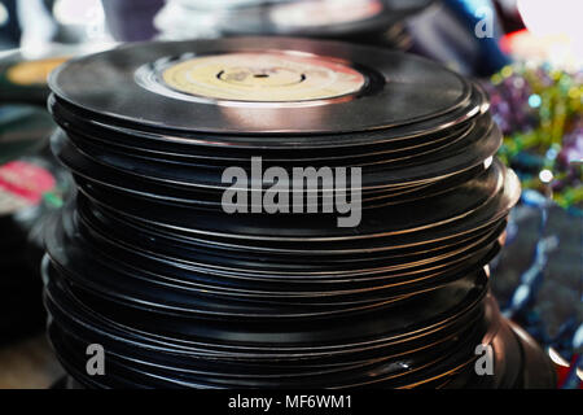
Guess the length of the record label near (263, 77).
Answer: approx. 8.5 cm
what is distance of the record label near (263, 77) to the camera
Answer: approx. 45.7 cm
